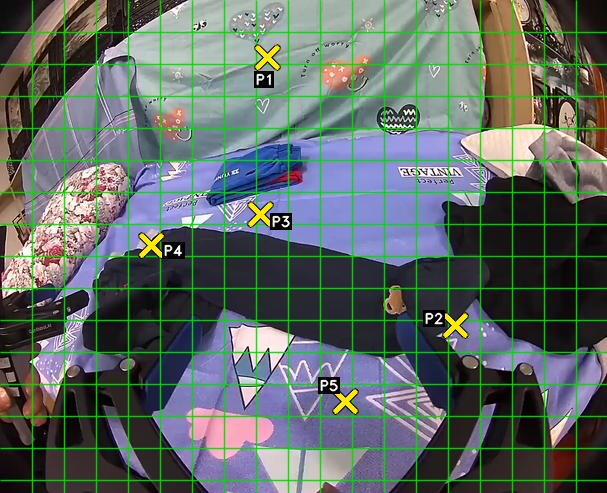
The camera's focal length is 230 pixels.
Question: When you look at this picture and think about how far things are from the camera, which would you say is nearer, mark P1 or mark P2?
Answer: mark P2

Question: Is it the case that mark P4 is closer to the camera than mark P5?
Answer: nope

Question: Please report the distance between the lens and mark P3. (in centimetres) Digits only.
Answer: 44.9

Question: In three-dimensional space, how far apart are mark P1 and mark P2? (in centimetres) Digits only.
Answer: 74.0

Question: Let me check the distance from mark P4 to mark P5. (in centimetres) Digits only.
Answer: 44.0

